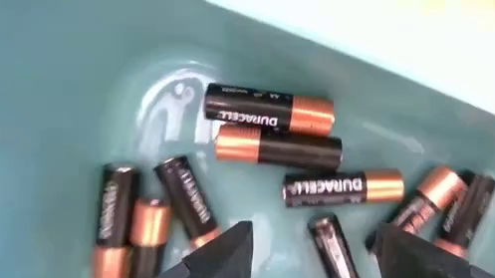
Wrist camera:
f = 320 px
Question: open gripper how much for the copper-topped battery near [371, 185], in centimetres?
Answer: 1.1 centimetres

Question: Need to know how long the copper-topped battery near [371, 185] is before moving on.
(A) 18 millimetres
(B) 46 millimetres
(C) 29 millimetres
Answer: (B)

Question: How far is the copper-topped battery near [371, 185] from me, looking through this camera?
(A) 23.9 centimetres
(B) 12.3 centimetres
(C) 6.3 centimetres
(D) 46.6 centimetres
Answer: (B)

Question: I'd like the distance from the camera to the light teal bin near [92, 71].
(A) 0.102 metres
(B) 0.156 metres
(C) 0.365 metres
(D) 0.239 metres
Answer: (A)

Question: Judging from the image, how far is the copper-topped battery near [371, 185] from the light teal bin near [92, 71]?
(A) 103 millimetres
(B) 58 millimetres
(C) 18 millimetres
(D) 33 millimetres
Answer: (A)

